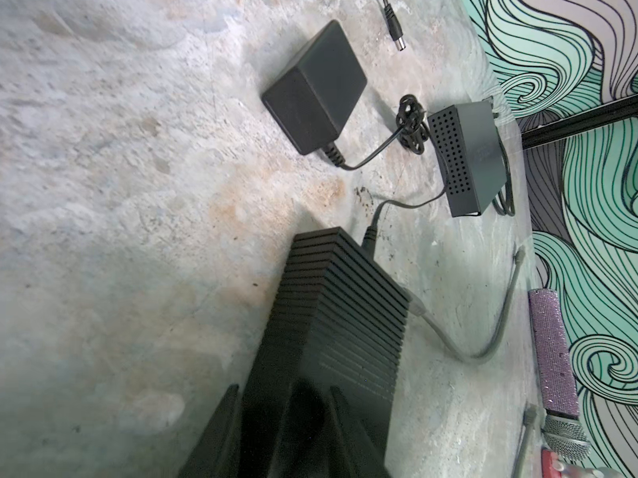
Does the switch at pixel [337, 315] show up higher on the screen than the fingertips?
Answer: yes
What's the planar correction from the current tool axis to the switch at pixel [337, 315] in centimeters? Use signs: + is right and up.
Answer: [+2.4, +1.7]
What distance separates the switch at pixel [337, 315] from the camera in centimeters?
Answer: 10.6
